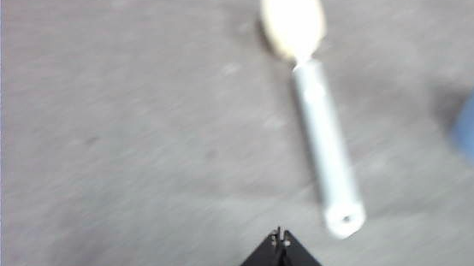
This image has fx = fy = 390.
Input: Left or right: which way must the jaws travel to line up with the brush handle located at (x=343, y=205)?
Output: right
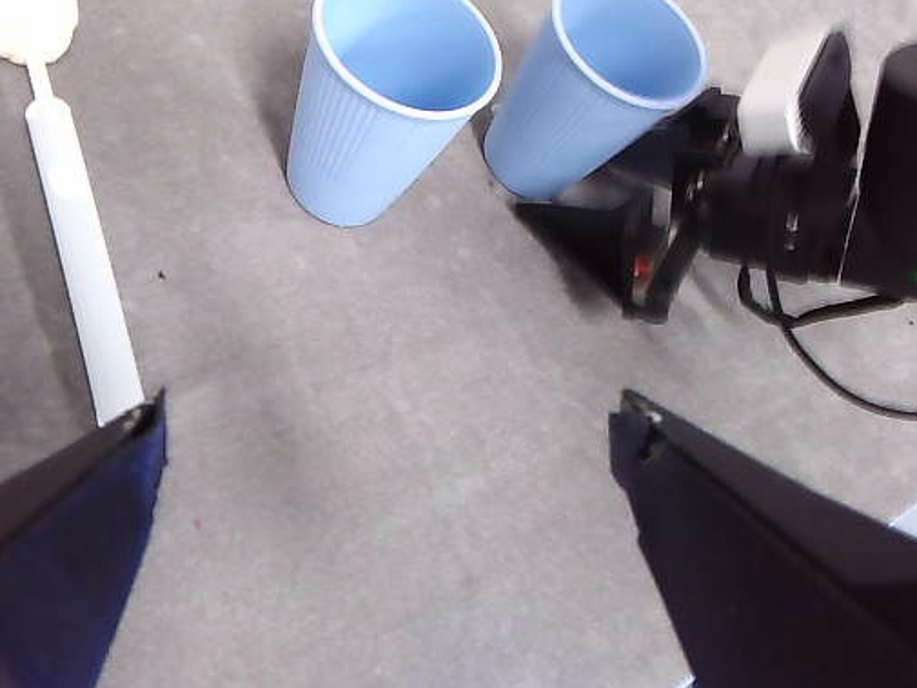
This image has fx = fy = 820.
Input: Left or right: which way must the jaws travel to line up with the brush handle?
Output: left
